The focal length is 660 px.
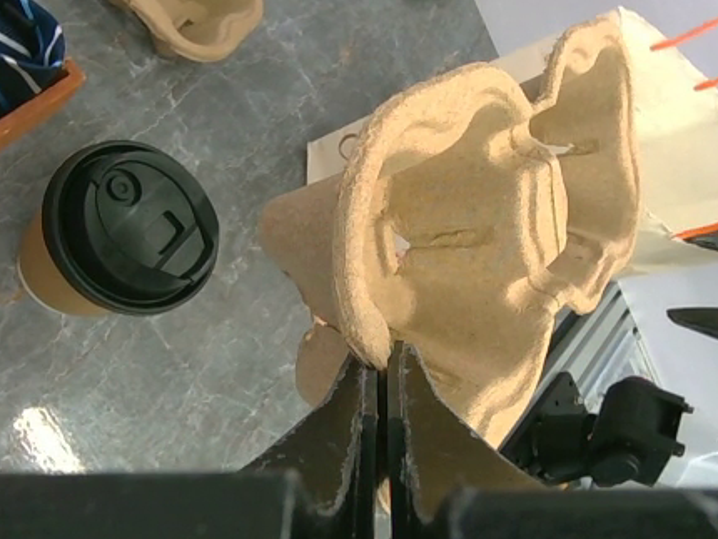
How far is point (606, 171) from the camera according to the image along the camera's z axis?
223 mm

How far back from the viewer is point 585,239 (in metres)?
0.23

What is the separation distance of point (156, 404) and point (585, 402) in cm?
53.1

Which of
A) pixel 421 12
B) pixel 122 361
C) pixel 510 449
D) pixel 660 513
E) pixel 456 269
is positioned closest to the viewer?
pixel 660 513

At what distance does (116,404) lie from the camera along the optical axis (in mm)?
400

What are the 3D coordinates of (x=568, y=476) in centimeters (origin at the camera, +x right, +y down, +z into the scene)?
(20.7, 20.5, 63.4)

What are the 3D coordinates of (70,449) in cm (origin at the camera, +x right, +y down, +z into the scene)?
(-16.4, 10.3, 37.8)

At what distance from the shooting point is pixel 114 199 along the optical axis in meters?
0.32

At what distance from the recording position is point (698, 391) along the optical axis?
34.96 inches

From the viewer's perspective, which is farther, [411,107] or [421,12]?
[421,12]

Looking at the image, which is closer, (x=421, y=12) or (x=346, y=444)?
(x=346, y=444)

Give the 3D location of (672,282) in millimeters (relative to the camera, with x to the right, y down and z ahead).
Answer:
(413, 18, 841)

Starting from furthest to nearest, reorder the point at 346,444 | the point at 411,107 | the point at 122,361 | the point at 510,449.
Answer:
the point at 510,449
the point at 122,361
the point at 411,107
the point at 346,444

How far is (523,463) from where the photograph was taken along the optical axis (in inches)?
25.40

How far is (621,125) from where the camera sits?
21.5cm

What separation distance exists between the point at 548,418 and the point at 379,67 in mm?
393

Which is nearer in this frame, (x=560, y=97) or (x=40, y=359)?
(x=560, y=97)

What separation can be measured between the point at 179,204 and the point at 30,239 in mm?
82

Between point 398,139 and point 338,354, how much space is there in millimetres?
58

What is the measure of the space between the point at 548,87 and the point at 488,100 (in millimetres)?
43

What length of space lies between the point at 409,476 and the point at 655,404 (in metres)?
0.58

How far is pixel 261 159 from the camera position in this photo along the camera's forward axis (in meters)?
0.52

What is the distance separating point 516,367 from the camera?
0.19m
